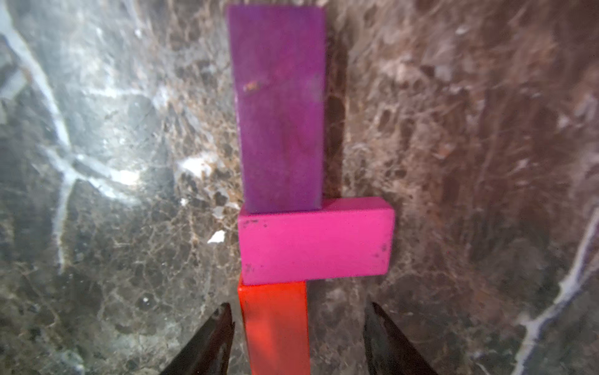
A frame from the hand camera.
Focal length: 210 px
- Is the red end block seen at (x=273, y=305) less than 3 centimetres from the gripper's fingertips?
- yes
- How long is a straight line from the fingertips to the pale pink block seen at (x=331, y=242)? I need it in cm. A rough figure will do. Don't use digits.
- four centimetres
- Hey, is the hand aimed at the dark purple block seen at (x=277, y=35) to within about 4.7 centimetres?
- no
